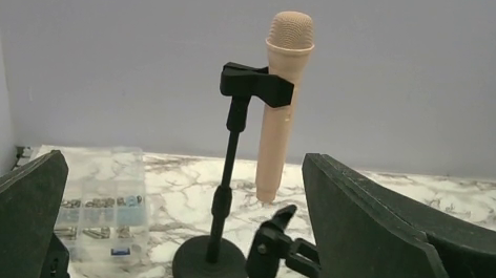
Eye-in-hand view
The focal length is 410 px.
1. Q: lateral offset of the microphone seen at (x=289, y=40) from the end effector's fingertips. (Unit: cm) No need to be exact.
9 centimetres to the right
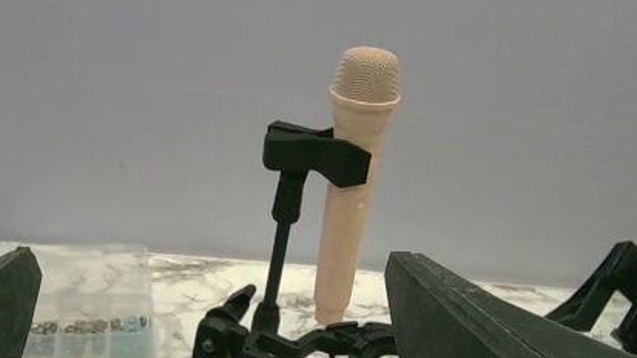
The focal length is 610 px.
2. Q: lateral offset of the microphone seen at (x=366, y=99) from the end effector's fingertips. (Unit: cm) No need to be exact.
9 centimetres to the right
